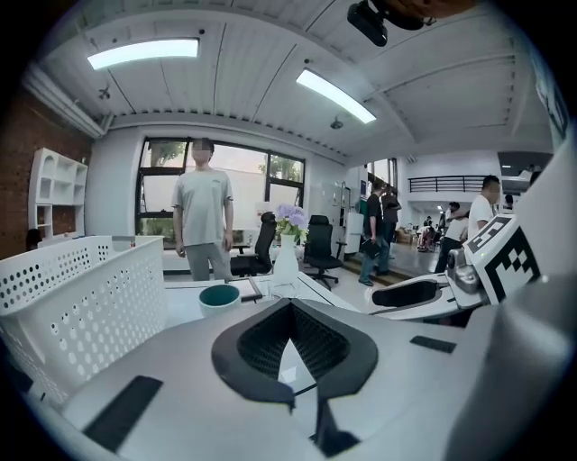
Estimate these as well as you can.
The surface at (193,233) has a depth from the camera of 0.98 m.
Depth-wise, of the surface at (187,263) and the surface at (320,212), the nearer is the surface at (187,263).
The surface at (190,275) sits 2.06 m from the camera.
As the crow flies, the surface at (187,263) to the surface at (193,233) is 1.57 m.
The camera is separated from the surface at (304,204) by 3.22 m.
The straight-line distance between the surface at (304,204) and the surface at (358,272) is 1.94 m.
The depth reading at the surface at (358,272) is 2.57 m.
